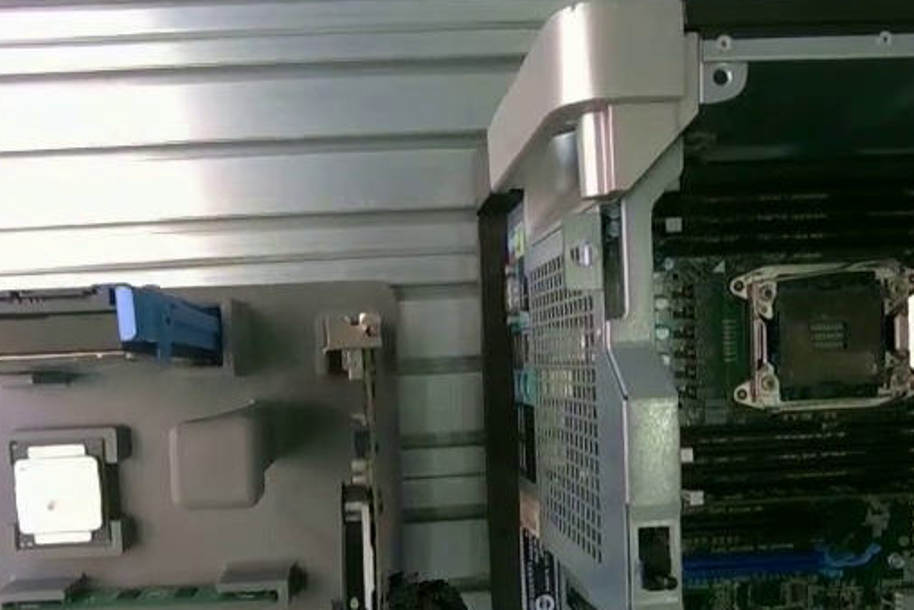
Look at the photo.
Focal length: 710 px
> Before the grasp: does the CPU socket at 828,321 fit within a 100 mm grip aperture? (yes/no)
Yes.
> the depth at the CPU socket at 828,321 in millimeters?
The camera is separated from the CPU socket at 828,321 by 364 mm.
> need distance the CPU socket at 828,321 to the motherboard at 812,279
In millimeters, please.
A string stretched from the CPU socket at 828,321 to the motherboard at 812,279 would measure 23 mm.
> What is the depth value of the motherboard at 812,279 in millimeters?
The photo places the motherboard at 812,279 at a depth of 363 mm.
